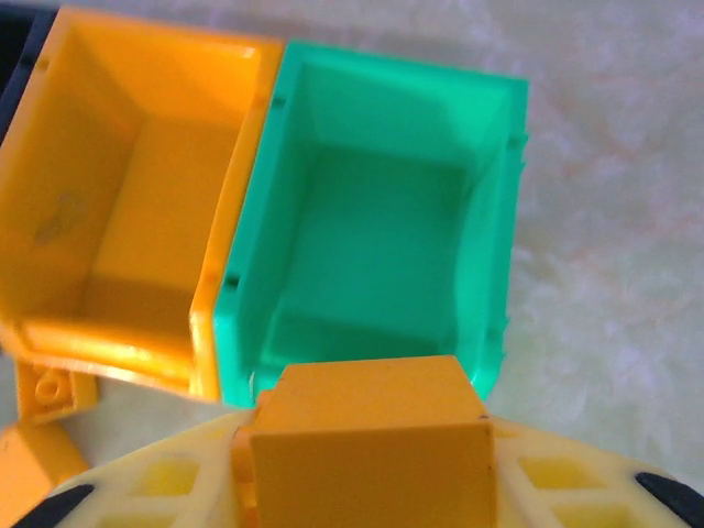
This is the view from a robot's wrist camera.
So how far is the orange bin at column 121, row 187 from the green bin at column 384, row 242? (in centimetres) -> About 17.4 centimetres.
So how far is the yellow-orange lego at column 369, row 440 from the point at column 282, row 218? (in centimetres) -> About 17.5 centimetres.
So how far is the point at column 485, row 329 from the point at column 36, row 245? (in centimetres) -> About 22.6 centimetres.
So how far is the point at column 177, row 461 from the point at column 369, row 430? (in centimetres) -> About 3.4 centimetres.
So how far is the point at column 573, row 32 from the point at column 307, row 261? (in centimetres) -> About 24.7 centimetres.
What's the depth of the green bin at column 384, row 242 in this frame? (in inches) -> About 10.4 inches.
